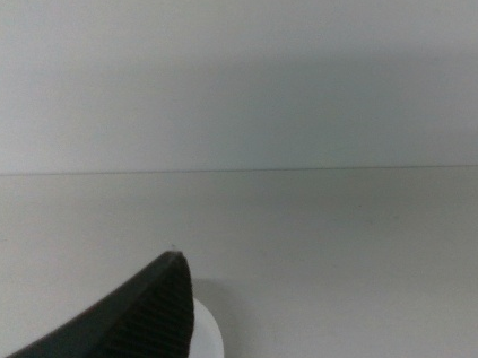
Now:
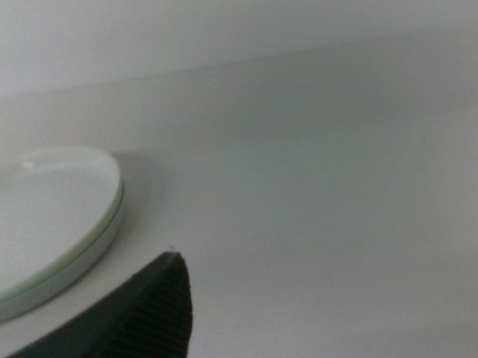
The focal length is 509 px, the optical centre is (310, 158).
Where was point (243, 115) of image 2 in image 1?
[311, 252]
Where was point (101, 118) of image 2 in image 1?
[179, 219]
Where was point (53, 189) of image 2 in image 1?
hidden
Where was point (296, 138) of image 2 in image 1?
[361, 299]
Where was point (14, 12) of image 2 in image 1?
[105, 110]
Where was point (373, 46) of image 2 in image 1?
[430, 181]
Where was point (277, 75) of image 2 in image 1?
[340, 198]
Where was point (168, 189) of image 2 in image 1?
[251, 341]
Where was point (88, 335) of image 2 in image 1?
on the gripper
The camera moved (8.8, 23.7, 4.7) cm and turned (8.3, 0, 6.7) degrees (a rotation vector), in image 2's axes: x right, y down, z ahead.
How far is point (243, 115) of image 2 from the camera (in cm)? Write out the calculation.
In image 1: (311, 252)
Lens distortion: small
Without the rotation = (311, 252) rotated by (-8.3, 0, -6.7) degrees = (327, 330)
Shift in y = 330 − 115 = 215 px
Pixels from centre = 330 − 158 = 172 px
Depth = (focal length × move down − pixels from centre × move ahead) ÷ shift = (509 × 23.7 − 172 × 4.7) ÷ 215 = (12063.3 − 808.4) ÷ 215 = 11254.9 ÷ 215 = 52.3 cm
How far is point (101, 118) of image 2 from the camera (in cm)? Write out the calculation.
In image 1: (179, 219)
Lens distortion: small
Without the rotation = (179, 219) rotated by (-8.3, 0, -6.7) degrees = (188, 311)
Shift in y = 311 − 118 = 193 px
Pixels from centre = 311 − 158 = 153 px
Depth = (focal length × move down − pixels from centre × move ahead) ÷ shift = (509 × 23.7 − 153 × 4.7) ÷ 193 = (12063.3 − 719.1) ÷ 193 = 11344.2 ÷ 193 = 58.8 cm
